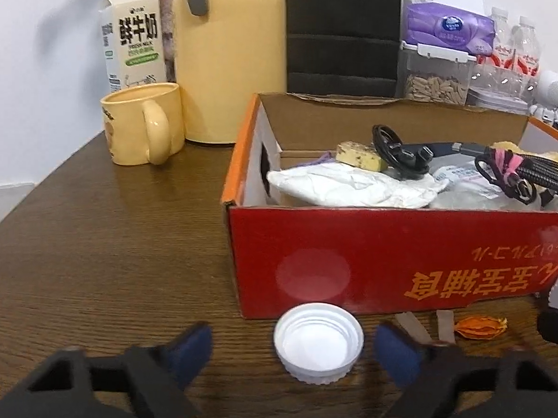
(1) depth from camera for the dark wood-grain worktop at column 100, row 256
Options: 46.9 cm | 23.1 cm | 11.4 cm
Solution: 23.1 cm
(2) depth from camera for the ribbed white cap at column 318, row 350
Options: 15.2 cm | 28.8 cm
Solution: 15.2 cm
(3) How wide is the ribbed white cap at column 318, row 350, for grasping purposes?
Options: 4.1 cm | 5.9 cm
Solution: 4.1 cm
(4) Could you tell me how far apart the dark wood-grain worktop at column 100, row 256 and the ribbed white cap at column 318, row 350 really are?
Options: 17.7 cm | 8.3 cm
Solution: 17.7 cm
